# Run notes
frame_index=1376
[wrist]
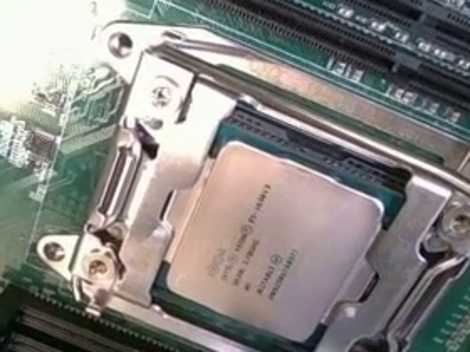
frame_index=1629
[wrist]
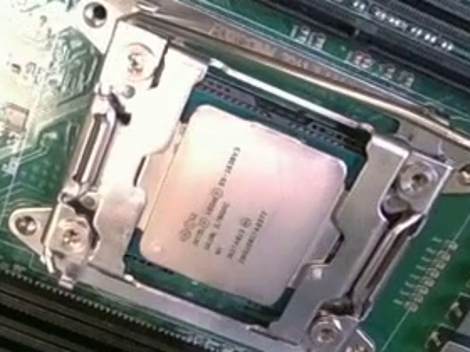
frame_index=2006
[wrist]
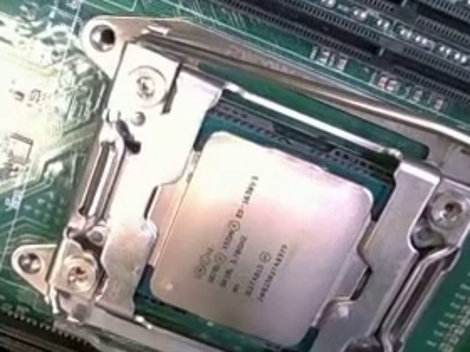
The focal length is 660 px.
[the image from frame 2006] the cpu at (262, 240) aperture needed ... 39 mm.
